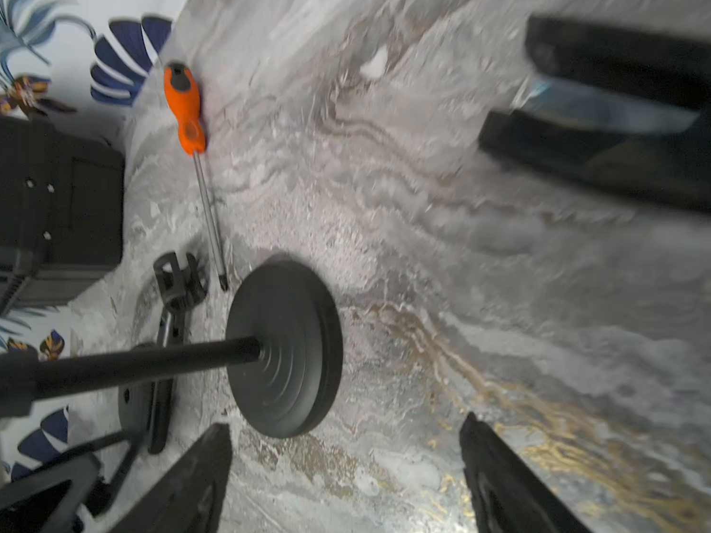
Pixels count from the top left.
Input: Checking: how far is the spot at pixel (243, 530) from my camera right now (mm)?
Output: 250 mm
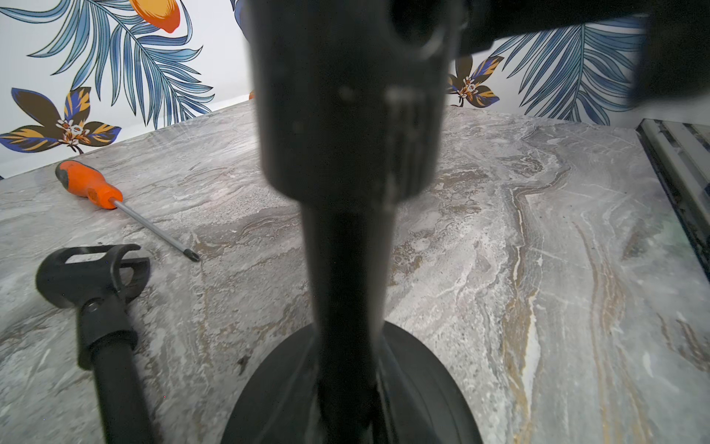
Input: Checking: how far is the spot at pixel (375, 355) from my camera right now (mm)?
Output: 65 mm
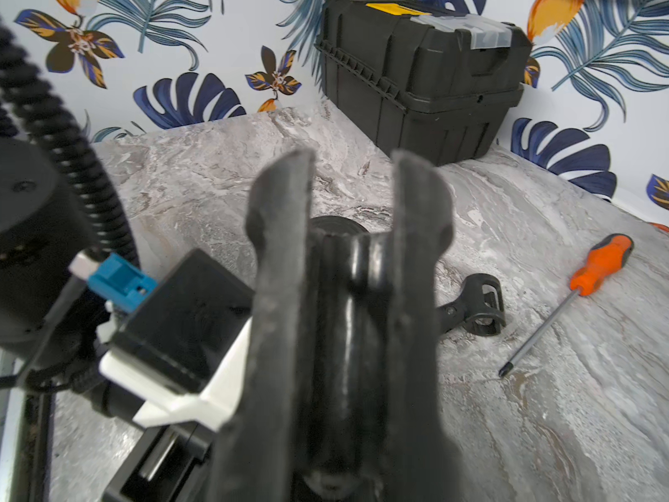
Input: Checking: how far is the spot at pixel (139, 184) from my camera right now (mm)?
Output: 421 mm
